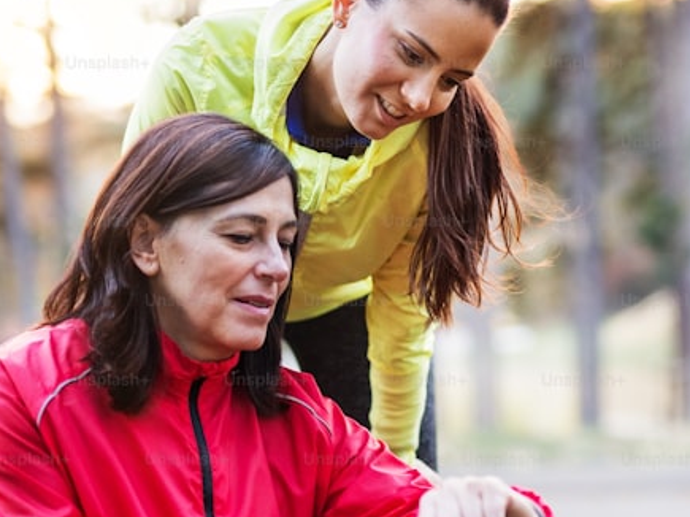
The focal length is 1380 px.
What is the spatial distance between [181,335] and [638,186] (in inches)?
802

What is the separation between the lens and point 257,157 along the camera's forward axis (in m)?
2.27

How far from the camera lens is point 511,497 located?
1956 millimetres

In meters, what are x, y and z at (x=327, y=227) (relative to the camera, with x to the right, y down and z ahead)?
(-0.03, -0.06, 2.75)

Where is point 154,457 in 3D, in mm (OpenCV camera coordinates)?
(-298, 312, 2170)

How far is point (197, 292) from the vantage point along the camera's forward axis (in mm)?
2226

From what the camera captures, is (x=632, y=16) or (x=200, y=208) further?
(x=632, y=16)

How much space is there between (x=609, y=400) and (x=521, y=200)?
33.6 metres

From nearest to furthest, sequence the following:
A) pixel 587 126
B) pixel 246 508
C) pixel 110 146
pixel 246 508, pixel 587 126, pixel 110 146

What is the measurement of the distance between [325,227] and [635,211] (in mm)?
19831

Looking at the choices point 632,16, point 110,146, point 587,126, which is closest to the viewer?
point 587,126

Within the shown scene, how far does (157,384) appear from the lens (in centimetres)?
223

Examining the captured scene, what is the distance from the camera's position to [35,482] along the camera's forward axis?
206 cm

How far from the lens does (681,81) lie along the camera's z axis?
65.8 ft

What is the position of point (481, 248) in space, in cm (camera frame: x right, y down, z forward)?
(28, -2, 277)

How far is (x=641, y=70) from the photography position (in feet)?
70.2

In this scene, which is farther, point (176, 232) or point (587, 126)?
point (587, 126)

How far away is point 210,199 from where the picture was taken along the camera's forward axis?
7.31ft

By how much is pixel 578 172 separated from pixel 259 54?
14.4 meters

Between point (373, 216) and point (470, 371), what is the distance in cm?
2985

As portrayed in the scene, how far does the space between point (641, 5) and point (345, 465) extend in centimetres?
1925

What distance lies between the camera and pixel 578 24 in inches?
647

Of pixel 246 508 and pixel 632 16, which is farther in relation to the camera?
pixel 632 16
